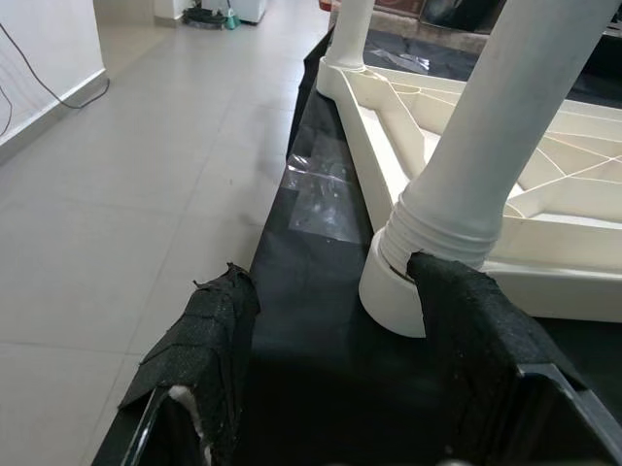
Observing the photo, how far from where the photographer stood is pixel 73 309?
3.028 feet

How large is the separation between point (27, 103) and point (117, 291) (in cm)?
85.0

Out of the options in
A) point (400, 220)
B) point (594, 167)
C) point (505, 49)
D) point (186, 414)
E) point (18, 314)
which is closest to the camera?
point (186, 414)

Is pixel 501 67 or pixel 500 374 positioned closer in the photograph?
pixel 500 374

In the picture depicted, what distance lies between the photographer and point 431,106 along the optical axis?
1.354ft

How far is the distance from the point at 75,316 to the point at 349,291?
91.8cm

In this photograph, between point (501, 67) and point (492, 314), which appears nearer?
point (492, 314)

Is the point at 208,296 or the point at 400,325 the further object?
the point at 400,325

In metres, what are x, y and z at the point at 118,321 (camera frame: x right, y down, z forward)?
(-0.461, 0.213, 0.921)

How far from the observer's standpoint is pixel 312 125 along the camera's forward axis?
0.38 m

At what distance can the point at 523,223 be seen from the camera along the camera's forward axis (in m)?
0.24

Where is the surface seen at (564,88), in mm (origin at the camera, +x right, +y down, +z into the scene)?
(83, -47, 129)

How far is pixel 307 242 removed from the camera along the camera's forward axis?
0.792 feet

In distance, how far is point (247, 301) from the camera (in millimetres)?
87

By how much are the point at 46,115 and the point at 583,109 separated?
1.65 m

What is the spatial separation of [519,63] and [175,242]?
1.12 m

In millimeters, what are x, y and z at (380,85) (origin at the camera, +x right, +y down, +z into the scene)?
(73, -159, 426)

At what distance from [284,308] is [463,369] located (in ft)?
0.43

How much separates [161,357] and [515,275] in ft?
0.58

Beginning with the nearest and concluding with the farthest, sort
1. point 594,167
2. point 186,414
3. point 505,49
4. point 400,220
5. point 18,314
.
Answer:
point 186,414, point 505,49, point 400,220, point 594,167, point 18,314

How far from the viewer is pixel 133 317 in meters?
0.94

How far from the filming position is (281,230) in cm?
24.6

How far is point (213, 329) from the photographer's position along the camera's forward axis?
0.07m
